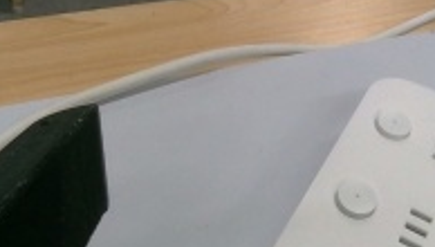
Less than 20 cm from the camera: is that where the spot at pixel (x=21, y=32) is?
No.
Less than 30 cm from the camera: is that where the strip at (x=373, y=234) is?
Yes.
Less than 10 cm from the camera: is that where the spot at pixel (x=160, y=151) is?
No.
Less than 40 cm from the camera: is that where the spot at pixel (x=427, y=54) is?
Yes.
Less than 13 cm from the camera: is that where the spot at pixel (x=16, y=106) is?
No.
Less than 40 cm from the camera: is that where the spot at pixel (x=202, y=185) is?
Yes.
